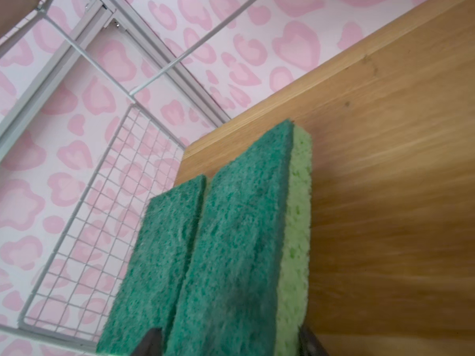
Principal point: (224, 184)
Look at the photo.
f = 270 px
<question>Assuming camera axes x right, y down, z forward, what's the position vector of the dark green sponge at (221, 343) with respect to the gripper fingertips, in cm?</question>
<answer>(-0.1, 0.1, 0.2)</answer>
